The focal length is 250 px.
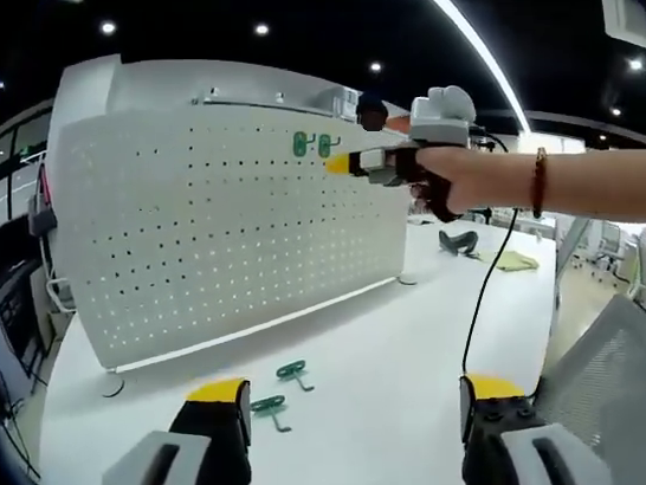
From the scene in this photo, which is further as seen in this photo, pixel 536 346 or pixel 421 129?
pixel 536 346

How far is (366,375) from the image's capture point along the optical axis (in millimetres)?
303

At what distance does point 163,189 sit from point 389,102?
4.69 m

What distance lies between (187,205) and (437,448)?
1.407 ft

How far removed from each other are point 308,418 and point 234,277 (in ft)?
0.78

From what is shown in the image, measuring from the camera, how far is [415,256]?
851 mm

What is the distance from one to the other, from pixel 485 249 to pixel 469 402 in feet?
3.60

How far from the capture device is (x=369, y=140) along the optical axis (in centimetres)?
49.3

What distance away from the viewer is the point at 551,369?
219mm

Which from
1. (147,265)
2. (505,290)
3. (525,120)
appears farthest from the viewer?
(525,120)

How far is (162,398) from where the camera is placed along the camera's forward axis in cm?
23.7

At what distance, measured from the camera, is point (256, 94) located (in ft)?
8.32

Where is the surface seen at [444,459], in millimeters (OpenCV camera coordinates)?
(116, 217, 157)

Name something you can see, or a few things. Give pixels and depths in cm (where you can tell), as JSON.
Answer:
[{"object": "yellow-green cloth", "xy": [514, 260], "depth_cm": 74.8}, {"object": "cable", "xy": [477, 308]}, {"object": "white pegboard mounting plate", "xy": [202, 246], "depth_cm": 33.9}, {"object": "white table", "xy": [380, 341], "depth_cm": 38.0}]

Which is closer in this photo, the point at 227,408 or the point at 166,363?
the point at 227,408

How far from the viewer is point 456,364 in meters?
0.30

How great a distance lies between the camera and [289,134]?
0.38m

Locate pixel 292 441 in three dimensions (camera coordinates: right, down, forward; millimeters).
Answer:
(-39, 207, 201)
